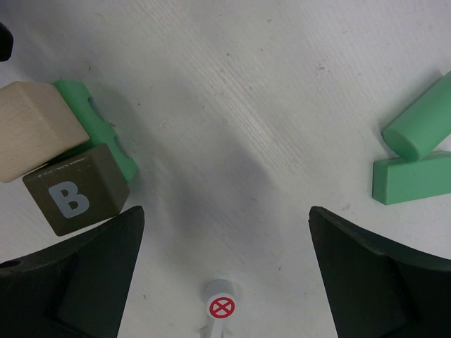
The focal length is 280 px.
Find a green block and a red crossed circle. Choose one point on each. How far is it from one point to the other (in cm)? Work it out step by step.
Green block: pixel (402, 179), depth ≈ 18.9 cm
Red crossed circle: pixel (221, 306), depth ≈ 19.2 cm
Gap in the image plane ≈ 15.2 cm
Depth gap = 19.2 - 18.9 = 0.3 cm
Total distance = √(gap in the image plane² + depth gap²) = √(15.2² + 0.3²) = 15.2 cm
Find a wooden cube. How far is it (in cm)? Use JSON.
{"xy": [39, 127], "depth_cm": 10.5}
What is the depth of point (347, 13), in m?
0.17
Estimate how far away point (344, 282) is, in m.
0.10
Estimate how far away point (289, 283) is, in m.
0.21
